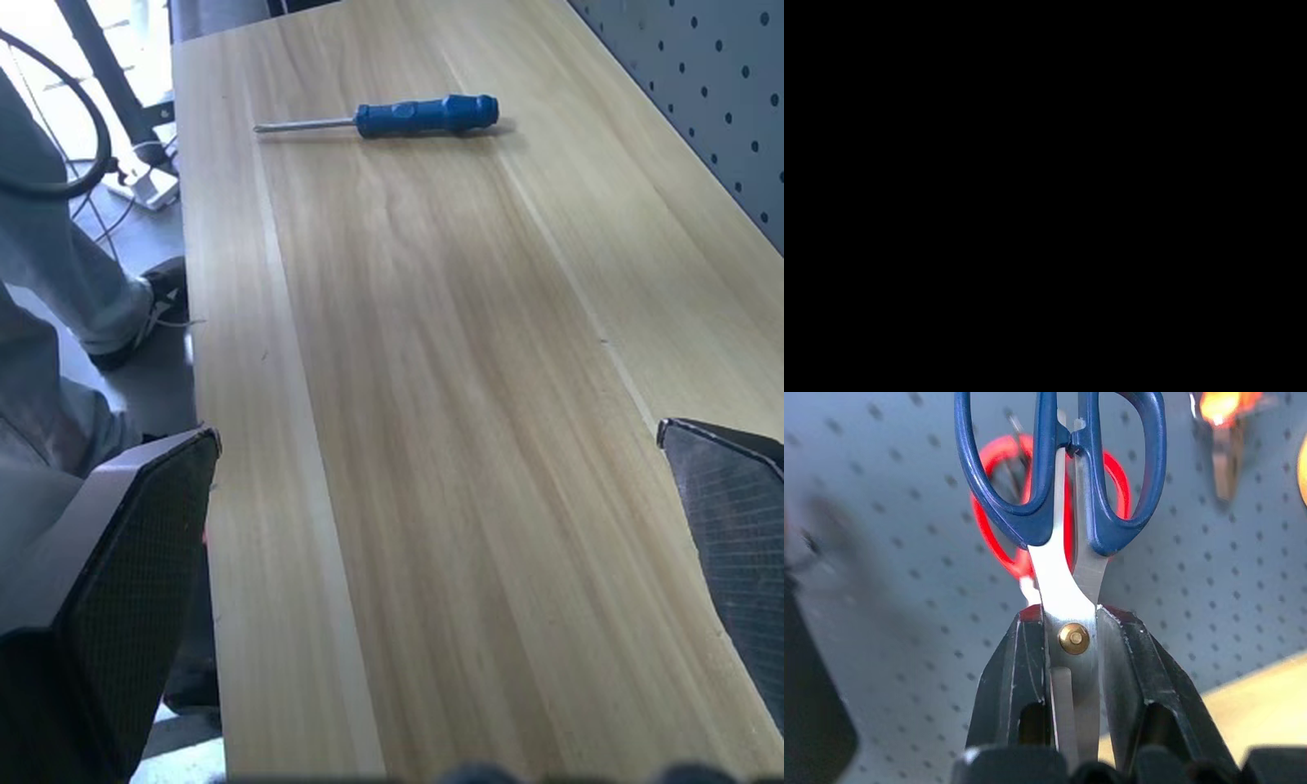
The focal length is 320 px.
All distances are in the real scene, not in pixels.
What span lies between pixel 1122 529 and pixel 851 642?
22.3 centimetres

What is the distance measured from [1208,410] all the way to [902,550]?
223 mm

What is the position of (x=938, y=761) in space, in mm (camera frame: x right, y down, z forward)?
(-101, 164, 304)

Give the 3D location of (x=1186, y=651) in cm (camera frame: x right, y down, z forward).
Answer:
(13.4, 5.8, 30.4)

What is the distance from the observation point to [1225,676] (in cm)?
32.9

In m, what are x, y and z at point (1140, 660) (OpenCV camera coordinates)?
(0.022, 0.016, 0.073)

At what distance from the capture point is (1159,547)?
251 millimetres

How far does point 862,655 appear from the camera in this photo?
243 millimetres

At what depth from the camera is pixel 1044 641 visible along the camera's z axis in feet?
0.253

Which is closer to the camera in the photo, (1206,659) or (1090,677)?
(1090,677)

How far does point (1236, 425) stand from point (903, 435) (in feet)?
0.713

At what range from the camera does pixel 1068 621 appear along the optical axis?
3.98 inches

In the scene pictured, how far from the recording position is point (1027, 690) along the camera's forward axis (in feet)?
0.213

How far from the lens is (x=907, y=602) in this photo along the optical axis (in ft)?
0.761

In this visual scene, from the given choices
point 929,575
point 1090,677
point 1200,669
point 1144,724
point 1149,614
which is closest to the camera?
point 1144,724

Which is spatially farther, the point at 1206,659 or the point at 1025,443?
the point at 1206,659

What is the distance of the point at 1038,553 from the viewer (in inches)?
3.94

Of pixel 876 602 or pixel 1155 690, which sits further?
pixel 876 602

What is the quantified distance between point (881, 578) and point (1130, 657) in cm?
20.0

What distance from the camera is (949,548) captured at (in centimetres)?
22.1

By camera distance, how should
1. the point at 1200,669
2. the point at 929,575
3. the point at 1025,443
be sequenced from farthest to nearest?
the point at 1200,669 → the point at 929,575 → the point at 1025,443

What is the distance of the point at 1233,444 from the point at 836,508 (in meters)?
0.271

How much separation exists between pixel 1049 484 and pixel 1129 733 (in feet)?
0.240
